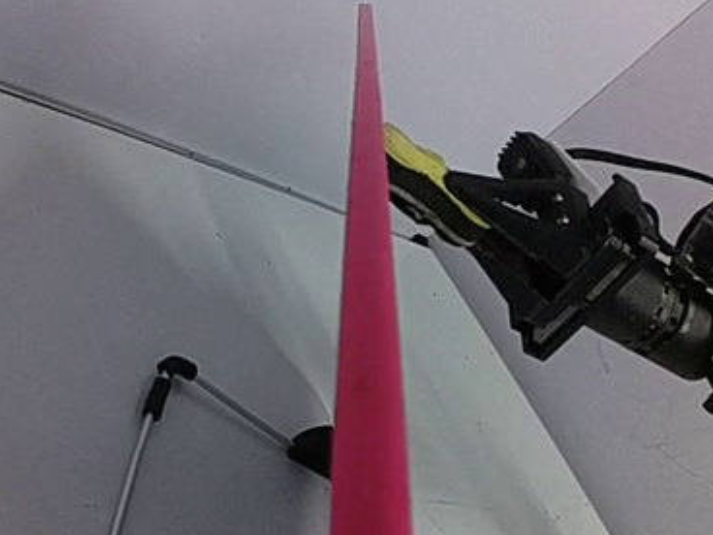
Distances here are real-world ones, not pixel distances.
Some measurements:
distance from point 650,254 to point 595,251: 0.030 metres.
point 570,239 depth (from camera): 0.319 metres.
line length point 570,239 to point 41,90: 0.432 metres.
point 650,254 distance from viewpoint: 0.313 metres.
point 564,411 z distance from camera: 0.831 metres.
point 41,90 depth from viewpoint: 0.498 metres.
